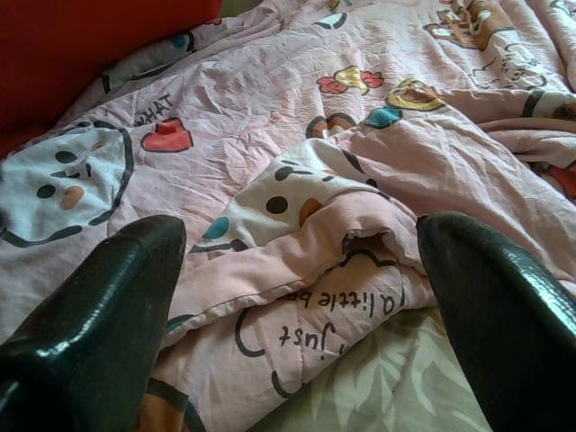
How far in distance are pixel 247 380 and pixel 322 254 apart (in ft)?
0.363

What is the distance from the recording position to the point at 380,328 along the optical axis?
300 millimetres

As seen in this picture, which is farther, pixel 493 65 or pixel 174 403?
pixel 493 65

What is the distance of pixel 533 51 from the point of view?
58.9cm

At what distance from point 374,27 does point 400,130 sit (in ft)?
1.381

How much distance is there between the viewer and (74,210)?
380 millimetres

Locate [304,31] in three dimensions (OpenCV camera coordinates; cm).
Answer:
(3.6, -32.1, 63.7)

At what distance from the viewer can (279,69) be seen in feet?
1.872

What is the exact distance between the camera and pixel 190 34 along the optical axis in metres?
0.687

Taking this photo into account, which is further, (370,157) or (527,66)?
(527,66)

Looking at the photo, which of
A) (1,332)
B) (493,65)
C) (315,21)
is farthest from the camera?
(315,21)

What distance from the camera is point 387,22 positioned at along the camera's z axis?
0.708 m

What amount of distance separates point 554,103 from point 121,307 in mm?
458

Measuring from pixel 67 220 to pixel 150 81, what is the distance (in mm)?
330

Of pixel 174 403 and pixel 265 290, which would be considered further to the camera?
pixel 265 290

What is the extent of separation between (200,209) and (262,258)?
121mm

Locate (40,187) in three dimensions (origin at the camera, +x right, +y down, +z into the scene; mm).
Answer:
(-274, -27, 402)

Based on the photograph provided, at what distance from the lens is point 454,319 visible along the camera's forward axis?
0.085 meters

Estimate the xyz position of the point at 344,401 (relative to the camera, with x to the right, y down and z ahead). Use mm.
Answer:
(44, 141, 263)

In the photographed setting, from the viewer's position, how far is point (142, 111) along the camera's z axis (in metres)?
0.487

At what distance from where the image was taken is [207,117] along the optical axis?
501 millimetres

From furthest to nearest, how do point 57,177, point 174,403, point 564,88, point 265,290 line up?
point 564,88, point 57,177, point 265,290, point 174,403

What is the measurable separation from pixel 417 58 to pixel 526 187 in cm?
39.1
